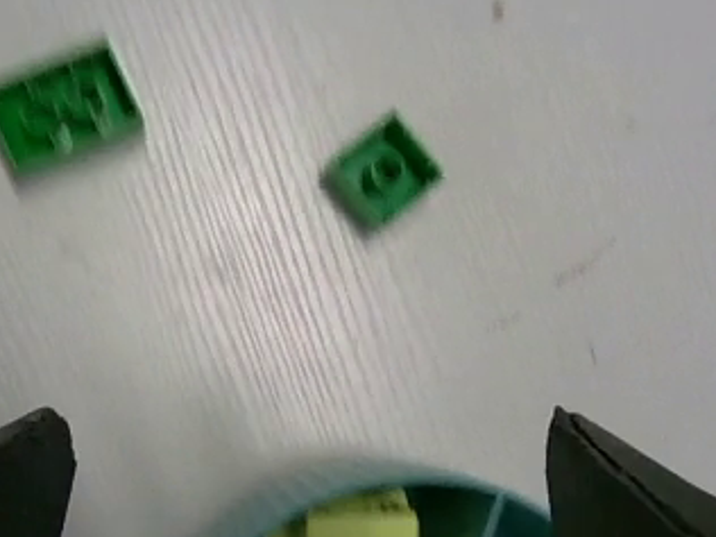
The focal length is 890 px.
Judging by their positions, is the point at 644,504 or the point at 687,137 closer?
the point at 644,504

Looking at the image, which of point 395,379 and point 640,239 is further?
point 640,239

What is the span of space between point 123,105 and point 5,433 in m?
0.205

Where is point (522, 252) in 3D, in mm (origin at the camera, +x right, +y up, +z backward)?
(64, 6, -347)

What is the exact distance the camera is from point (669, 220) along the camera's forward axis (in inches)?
14.22

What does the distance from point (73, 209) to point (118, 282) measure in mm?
30

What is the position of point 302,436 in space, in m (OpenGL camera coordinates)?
(-0.021, -0.062, -0.324)

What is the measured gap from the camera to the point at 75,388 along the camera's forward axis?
0.308 metres

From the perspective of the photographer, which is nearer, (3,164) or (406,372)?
(3,164)

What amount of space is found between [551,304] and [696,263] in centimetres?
6.6

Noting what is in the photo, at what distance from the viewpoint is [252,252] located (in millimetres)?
325

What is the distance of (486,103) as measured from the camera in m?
0.348

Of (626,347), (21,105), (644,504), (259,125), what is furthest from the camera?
(626,347)

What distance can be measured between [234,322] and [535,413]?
0.400 feet

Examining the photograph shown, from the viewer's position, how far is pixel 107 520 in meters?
0.307

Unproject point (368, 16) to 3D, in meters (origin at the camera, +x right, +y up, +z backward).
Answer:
(0.004, 0.094, -0.340)

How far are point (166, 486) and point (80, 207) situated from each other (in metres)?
0.103

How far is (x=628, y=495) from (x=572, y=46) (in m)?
0.278

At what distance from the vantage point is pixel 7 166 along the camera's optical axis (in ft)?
1.013

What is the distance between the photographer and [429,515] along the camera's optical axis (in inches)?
9.96

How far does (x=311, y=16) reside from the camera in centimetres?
33.5

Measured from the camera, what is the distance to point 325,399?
327mm

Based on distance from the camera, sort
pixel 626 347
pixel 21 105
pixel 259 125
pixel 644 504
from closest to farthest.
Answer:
1. pixel 644 504
2. pixel 21 105
3. pixel 259 125
4. pixel 626 347
